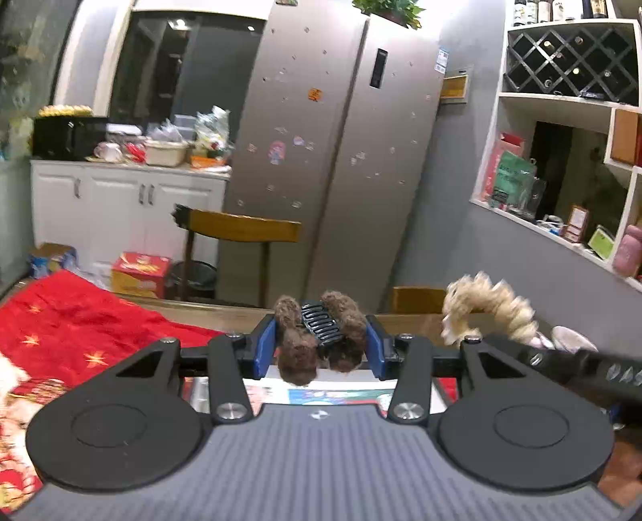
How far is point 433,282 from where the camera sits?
1.441 metres

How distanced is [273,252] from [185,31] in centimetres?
172.7

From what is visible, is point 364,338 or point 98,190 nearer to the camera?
point 364,338

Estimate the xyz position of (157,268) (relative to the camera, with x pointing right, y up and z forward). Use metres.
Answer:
(-0.923, -0.092, 1.515)

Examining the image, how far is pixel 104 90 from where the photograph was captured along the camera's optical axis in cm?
147.1

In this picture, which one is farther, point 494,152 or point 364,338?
point 494,152

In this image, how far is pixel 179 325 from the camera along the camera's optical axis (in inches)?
16.42

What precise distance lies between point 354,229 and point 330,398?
46.87 inches

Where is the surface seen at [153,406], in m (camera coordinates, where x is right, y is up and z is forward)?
(-0.039, -0.036, 0.055)

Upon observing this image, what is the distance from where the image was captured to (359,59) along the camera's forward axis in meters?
1.172

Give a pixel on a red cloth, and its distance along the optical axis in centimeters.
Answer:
(80, 320), 35.0 centimeters

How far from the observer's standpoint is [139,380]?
6.4 cm

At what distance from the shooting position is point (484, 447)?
0.142 feet

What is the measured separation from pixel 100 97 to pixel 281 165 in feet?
5.044

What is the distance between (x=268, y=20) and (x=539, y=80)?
3.840 ft

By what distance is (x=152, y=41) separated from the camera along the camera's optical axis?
150.4 centimetres

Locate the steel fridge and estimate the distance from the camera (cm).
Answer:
[333, 160], 135.2 cm

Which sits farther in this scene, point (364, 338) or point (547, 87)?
point (547, 87)

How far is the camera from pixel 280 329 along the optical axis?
5.61 inches
